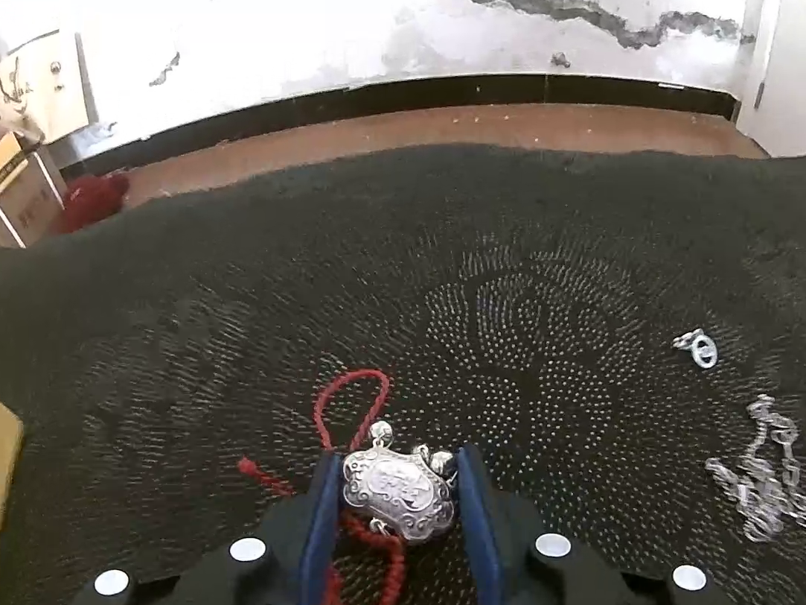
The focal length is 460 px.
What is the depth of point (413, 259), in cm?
20.2
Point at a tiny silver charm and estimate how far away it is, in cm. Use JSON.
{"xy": [402, 491], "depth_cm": 11.2}
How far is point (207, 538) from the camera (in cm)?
13.3
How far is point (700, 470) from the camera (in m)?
0.13
